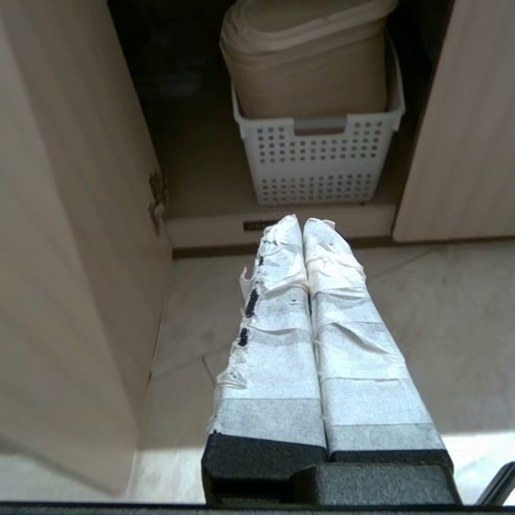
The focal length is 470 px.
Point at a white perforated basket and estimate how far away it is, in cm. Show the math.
Pixel: (319, 154)
Edges: (247, 161), (401, 119)
Size in pixels = √((401 − 247)² + (161 − 119)²) = 160 px
Physical size ≈ 24.5 cm
Distance from the camera = focal length × physical size ÷ size in pixels = 470 × 24.5 ÷ 160 = 72.0 cm
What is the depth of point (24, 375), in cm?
40.5
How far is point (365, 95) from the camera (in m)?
0.712
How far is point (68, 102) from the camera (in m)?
0.468
